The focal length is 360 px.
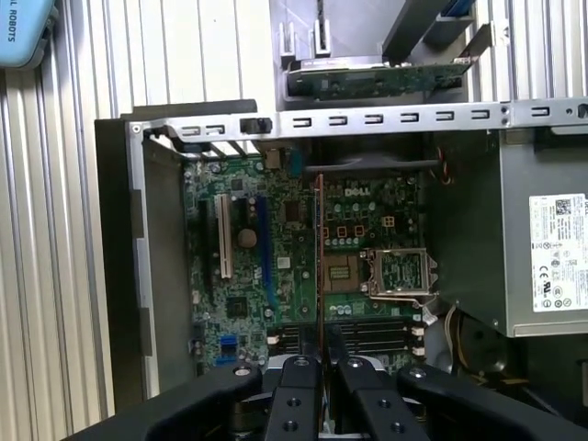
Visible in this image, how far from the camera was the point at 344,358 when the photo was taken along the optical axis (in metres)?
0.122

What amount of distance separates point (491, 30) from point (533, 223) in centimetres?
14.7

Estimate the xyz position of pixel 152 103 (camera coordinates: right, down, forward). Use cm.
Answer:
(-15.3, -13.1, 38.9)

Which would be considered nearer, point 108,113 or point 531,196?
point 531,196

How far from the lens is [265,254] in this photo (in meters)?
0.381

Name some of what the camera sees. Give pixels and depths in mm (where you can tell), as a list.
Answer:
- CPU socket (401, 270): 383 mm
- ram (319, 258)

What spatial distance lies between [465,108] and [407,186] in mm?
162

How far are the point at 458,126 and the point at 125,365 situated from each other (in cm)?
25.8

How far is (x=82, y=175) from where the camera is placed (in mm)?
393

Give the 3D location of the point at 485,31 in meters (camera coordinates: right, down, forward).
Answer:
(0.146, -0.148, 0.275)

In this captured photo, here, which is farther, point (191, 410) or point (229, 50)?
point (229, 50)

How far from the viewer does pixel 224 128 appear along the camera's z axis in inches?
8.77

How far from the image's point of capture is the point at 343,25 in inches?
15.03

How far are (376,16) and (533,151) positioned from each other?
0.235m

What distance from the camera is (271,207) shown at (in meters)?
0.382

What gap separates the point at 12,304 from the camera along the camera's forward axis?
399 millimetres

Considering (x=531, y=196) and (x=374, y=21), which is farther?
(x=374, y=21)

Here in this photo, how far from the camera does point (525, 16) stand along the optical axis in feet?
1.276
